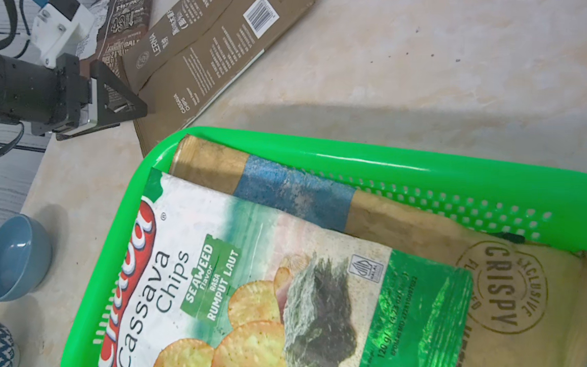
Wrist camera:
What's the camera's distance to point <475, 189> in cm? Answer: I'd say 20.3 centimetres.
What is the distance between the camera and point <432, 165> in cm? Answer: I'd estimate 21.2 centimetres.
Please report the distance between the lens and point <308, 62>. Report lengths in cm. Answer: Looks like 39.3 centimetres.
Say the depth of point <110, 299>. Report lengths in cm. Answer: About 29.1 centimetres from the camera.
